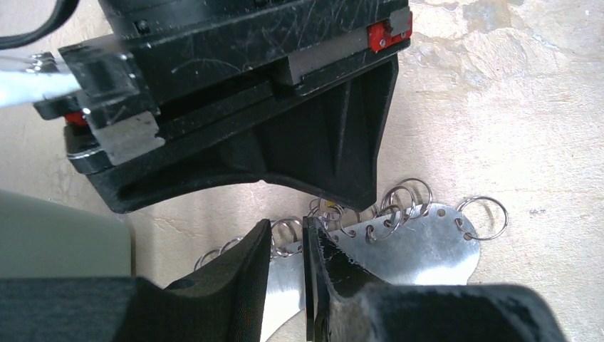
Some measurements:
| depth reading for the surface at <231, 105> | 7cm |
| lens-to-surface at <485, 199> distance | 16cm |
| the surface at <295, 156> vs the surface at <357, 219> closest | the surface at <295, 156> |
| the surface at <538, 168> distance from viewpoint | 16cm |
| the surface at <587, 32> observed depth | 17cm |
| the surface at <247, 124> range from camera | 8cm |
